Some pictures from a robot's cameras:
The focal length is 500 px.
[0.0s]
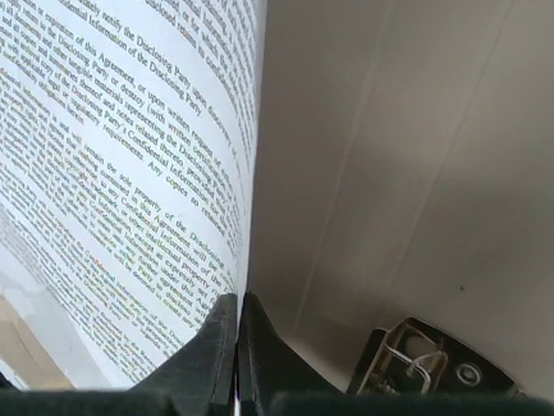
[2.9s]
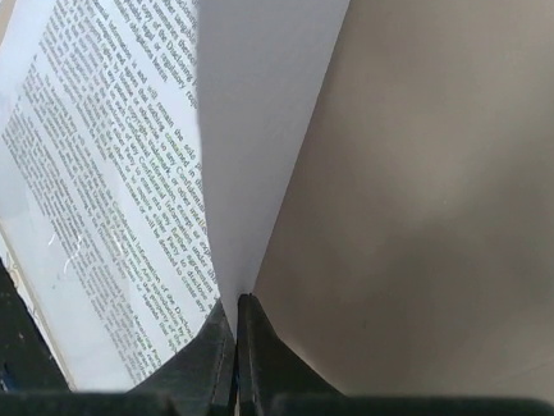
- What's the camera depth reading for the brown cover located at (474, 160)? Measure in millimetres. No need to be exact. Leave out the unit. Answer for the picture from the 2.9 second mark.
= 115
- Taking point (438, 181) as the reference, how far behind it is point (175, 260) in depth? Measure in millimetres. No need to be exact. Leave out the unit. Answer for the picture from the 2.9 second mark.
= 62
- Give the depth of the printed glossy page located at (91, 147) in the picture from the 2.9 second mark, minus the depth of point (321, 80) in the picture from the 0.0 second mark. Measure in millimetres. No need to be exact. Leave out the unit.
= 89
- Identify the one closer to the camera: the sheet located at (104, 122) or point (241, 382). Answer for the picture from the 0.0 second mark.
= point (241, 382)
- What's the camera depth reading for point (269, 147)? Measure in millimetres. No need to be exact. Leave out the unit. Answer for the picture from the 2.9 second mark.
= 145
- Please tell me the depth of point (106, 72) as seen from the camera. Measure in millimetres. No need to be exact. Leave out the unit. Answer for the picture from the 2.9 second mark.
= 191
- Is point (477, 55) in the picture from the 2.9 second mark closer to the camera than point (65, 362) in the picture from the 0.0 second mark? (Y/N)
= Y
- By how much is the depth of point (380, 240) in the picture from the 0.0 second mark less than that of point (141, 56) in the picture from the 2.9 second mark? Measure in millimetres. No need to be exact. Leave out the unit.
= 58
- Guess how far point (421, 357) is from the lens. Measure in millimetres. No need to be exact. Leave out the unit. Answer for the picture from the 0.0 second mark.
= 120
